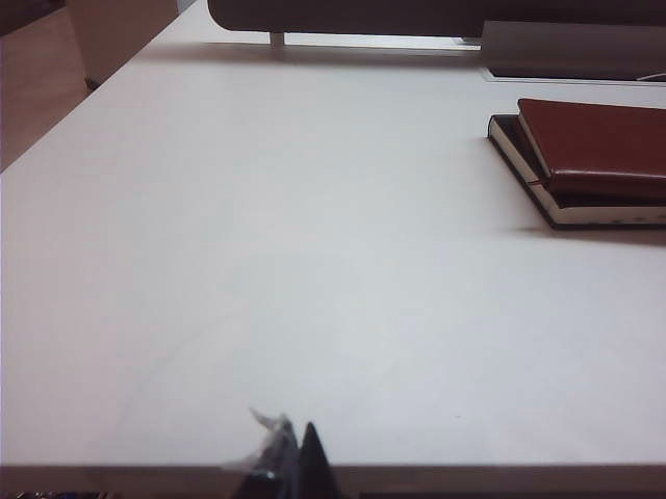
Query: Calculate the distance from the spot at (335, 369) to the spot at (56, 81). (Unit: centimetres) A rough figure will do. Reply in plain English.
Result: The real-world distance between the spot at (335, 369) and the spot at (56, 81) is approximately 317 cm.
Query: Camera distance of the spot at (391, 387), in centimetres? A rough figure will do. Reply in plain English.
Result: In this image, the depth of the spot at (391, 387) is roughly 25 cm.
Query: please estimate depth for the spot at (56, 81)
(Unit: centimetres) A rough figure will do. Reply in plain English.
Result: The camera is separated from the spot at (56, 81) by 276 cm.
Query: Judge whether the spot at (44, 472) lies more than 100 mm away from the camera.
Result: yes
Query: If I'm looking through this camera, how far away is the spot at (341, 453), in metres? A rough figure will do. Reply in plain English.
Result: The spot at (341, 453) has a depth from the camera of 0.22 m.
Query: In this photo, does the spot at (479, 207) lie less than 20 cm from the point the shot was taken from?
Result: no
